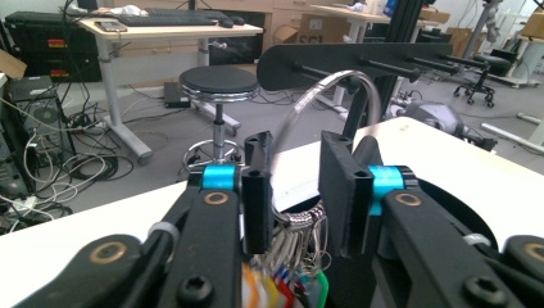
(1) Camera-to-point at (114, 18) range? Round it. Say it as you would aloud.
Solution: One hundred nineteen centimetres.
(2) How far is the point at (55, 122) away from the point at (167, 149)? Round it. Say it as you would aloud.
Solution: Fifty centimetres.
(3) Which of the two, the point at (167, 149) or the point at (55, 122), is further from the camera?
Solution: The point at (167, 149).
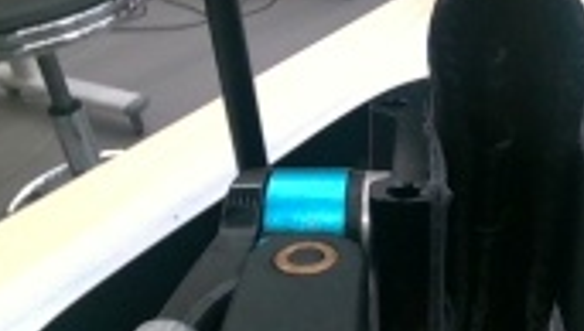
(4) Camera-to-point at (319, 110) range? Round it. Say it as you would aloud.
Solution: Forty-two centimetres.
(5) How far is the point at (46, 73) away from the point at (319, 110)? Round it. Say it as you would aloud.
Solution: Eighty-one centimetres.
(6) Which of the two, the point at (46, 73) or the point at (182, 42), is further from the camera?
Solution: The point at (182, 42).
